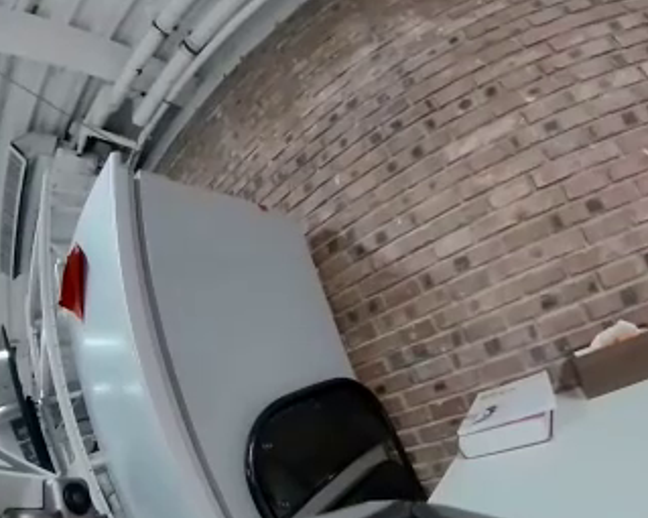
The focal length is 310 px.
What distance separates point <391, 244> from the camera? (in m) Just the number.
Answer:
0.901
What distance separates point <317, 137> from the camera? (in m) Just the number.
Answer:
1.134
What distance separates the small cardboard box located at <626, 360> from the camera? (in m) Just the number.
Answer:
0.391
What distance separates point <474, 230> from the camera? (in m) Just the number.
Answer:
0.758
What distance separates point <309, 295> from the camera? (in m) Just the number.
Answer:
0.881
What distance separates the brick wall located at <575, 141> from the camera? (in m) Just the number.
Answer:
0.628
